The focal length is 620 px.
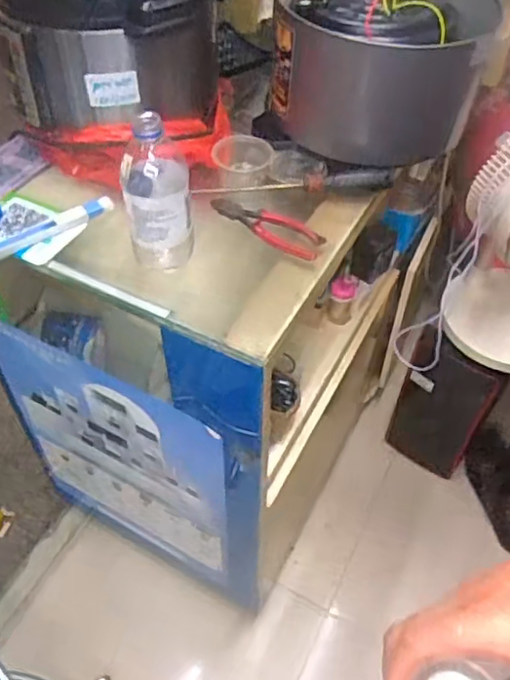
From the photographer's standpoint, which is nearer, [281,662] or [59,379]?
[59,379]

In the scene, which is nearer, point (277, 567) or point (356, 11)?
point (356, 11)

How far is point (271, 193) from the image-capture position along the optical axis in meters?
0.803

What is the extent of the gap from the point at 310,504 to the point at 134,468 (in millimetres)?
594

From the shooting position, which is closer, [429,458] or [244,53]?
[244,53]

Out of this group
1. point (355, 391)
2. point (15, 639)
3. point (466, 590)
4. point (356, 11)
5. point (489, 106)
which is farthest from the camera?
point (355, 391)

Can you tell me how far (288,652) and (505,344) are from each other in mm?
770

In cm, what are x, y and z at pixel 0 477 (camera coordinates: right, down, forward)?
(-68.7, 36.9, 168.3)

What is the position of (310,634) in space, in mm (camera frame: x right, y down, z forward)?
(117, 618, 1345)

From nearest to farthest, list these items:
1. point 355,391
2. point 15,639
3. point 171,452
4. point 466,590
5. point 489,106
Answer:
point 466,590 → point 171,452 → point 489,106 → point 15,639 → point 355,391

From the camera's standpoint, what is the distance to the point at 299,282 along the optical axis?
712mm

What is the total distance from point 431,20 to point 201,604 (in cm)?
115.2

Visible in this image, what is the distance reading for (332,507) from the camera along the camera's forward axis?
1.527 meters

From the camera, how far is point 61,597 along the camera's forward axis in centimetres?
139.8

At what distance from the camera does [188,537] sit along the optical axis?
3.773ft

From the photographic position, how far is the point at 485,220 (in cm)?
104.5

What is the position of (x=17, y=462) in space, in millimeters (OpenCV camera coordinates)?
(-646, 332, 1693)

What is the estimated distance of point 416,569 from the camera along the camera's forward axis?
1504mm

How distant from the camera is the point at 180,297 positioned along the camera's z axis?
83.6cm

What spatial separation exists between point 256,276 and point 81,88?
0.333 m

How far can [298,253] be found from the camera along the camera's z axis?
0.728m

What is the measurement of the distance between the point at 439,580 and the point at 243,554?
584 mm

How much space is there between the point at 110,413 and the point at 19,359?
7.21 inches
